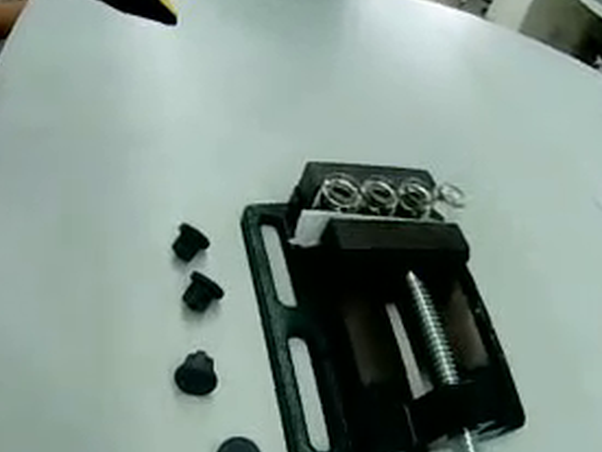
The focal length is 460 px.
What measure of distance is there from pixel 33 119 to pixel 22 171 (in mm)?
57

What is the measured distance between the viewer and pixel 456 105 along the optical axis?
446 millimetres

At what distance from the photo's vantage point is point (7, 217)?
0.223 metres

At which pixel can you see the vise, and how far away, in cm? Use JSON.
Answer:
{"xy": [382, 337], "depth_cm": 20.7}

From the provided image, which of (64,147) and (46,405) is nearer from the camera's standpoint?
(46,405)

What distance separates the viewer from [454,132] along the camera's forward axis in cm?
40.6

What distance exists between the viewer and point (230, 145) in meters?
0.306

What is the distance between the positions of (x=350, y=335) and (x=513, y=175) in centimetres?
27.4

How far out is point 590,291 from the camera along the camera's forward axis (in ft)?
1.057

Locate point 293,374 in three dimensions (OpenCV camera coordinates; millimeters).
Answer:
(-2, 67, 203)

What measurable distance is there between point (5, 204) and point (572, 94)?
770 millimetres

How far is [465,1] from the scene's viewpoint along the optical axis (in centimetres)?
412.0

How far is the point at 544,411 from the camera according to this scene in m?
0.235

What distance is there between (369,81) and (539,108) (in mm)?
271

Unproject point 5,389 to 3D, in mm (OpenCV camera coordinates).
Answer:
(-129, 69, 163)

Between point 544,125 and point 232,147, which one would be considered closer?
point 232,147

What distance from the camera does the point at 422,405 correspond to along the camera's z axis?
183 millimetres

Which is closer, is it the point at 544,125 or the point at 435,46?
the point at 544,125
